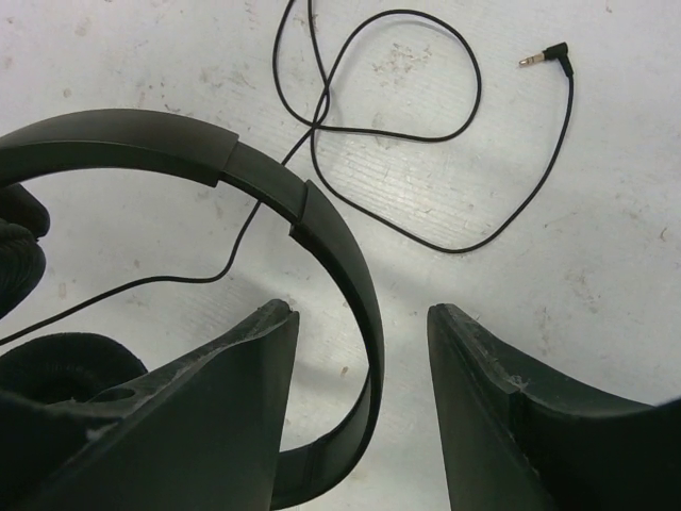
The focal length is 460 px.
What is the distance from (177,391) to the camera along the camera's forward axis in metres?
0.075

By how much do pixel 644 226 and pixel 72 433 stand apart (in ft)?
0.970

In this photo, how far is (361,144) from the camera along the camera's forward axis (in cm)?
29.8

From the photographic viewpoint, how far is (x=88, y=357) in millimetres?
205

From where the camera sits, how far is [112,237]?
33.8 centimetres

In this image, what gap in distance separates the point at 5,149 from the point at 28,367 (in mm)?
132

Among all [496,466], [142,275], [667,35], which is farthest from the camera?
[142,275]

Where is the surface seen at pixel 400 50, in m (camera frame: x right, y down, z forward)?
(0.039, -0.132, 0.294)

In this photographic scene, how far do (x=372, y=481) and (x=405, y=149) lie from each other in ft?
0.691

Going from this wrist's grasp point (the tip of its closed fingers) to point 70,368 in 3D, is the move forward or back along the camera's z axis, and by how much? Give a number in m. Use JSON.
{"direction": "forward", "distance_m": 0.053}

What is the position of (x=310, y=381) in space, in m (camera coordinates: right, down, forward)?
(-0.019, 0.082, 0.301)

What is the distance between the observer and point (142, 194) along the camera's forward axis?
1.093ft

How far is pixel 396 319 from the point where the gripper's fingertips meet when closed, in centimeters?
14.5

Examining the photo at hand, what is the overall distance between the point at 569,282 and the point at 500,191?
0.068m

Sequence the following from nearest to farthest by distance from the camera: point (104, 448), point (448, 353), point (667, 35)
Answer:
point (104, 448) → point (448, 353) → point (667, 35)

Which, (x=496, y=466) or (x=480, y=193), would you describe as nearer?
(x=496, y=466)

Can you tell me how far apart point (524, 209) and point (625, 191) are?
5.9cm

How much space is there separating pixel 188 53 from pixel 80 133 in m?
0.257

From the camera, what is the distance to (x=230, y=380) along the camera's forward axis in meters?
0.086

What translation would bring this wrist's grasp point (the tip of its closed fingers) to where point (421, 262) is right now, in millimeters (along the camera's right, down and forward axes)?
(45, -14, 137)

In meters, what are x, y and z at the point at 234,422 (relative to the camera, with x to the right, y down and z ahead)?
(-0.019, 0.031, 0.086)

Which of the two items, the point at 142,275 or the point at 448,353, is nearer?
the point at 448,353

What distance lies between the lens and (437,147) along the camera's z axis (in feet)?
0.941

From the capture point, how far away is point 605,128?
26.4cm

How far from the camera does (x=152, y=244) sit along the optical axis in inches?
12.99

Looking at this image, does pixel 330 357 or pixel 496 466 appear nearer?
pixel 496 466

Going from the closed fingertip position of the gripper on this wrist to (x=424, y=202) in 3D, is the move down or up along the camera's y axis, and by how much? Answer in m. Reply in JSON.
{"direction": "up", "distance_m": 0.051}
